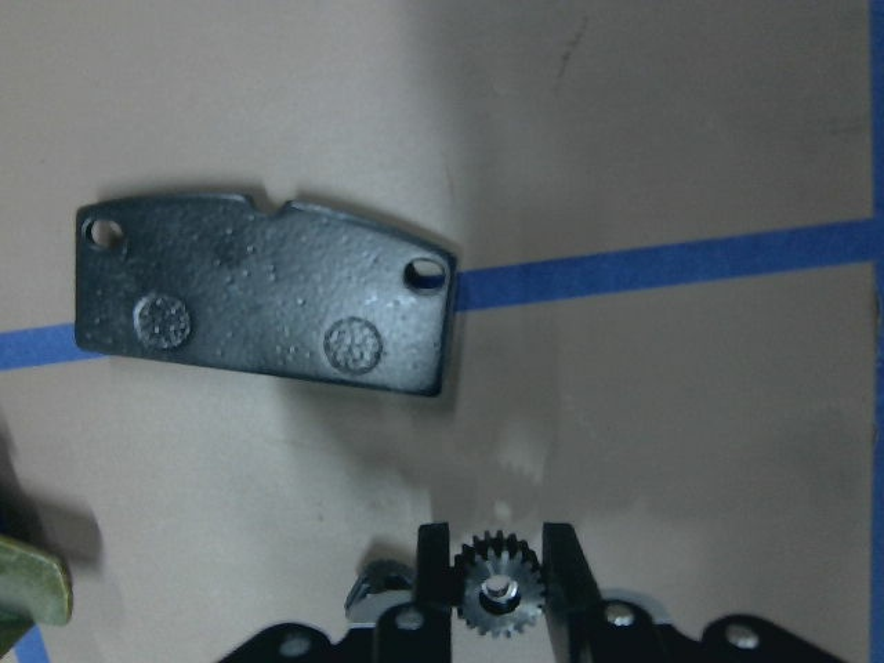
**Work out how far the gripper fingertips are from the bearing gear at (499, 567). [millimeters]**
13

